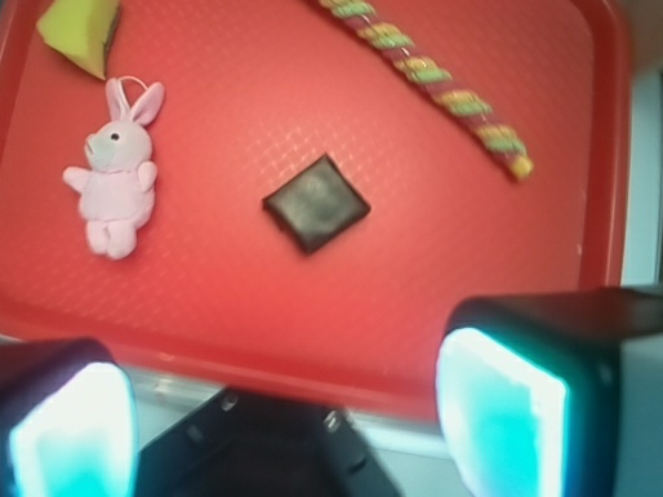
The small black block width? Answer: Around 0.04 metres, I'd say.
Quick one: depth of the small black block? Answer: I'd say 0.24 metres.
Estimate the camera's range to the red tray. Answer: Depth: 0.26 metres.
